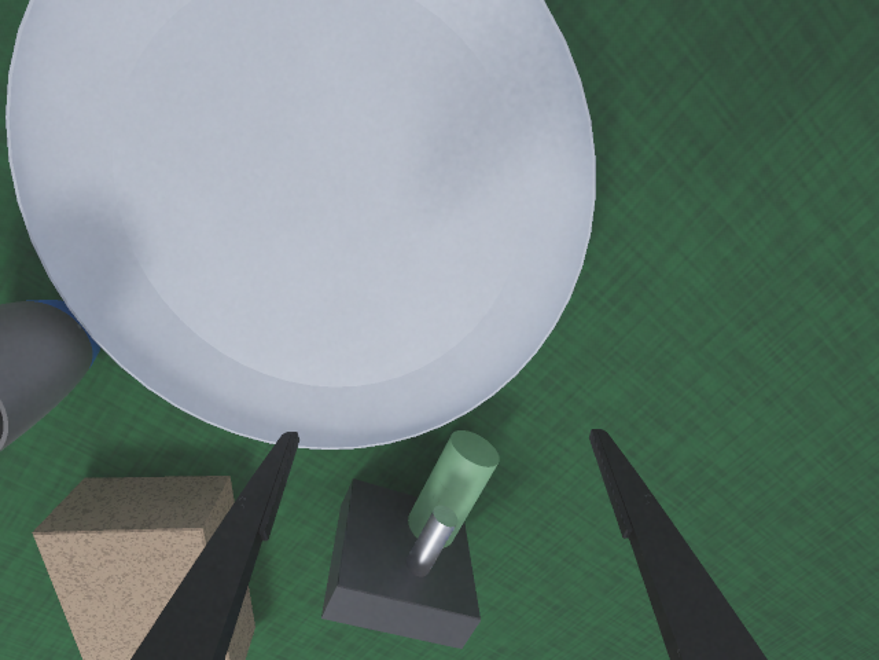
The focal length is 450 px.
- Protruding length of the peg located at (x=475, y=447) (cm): 5.5
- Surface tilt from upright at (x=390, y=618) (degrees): 90
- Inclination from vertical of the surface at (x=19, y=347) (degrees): 2
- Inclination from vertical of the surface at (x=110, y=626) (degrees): 90
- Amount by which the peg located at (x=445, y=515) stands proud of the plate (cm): 3.2
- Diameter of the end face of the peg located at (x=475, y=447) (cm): 2.7
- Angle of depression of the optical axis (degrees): 67
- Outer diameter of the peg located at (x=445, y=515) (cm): 1.2
